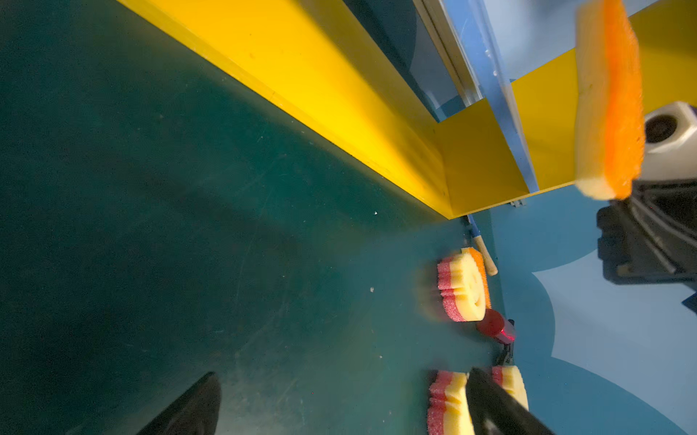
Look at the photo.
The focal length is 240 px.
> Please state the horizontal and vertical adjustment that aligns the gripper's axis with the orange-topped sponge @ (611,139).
152 millimeters to the right, then 74 millimeters up.
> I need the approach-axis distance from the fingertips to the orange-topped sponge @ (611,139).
84 millimeters.
